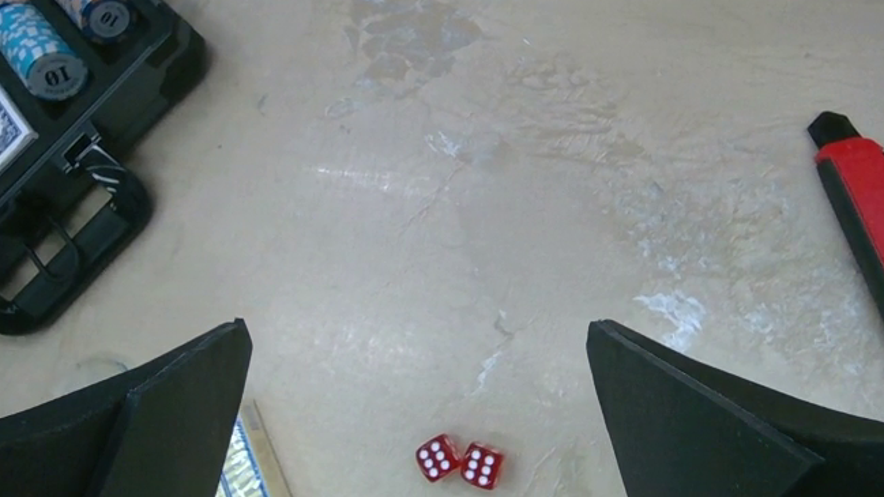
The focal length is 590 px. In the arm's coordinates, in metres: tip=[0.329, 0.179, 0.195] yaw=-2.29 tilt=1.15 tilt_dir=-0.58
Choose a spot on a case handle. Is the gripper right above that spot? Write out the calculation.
Case handle: at (10, 317)
Where the gripper would land: (521, 380)
Error right in the picture ~ -0.330 m
Error up in the picture ~ 0.046 m
Picture right, in the arm's axes = (cos(yaw), sin(yaw)) = (cos(-2.29), sin(-2.29)) = (-0.659, -0.752)
Picture up, in the arm's axes = (-sin(yaw), cos(yaw)) = (0.752, -0.659)
Move = error right * picture right + error up * picture up = -0.330 * (-0.659, -0.752) + 0.046 * (0.752, -0.659) = (0.252, 0.218) m
New position = tip + move = (0.329, 0.179) + (0.252, 0.218) = (0.581, 0.397) m
Distance to move = sqrt(0.252**2 + 0.218**2) = 0.333 m
Lined up (within 0.02 m)? 0.333 >= 0.02, so no
